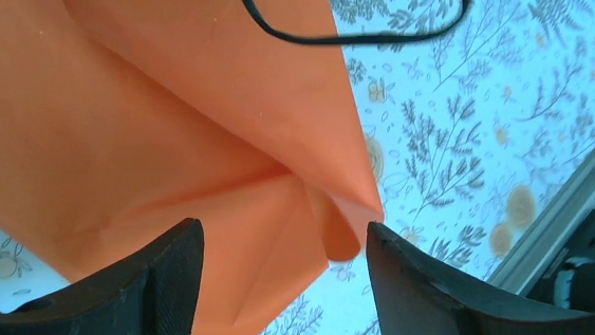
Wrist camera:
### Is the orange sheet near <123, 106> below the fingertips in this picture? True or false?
false

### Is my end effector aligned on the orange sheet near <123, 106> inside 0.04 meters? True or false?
false

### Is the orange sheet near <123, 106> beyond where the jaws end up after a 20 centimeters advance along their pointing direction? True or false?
false

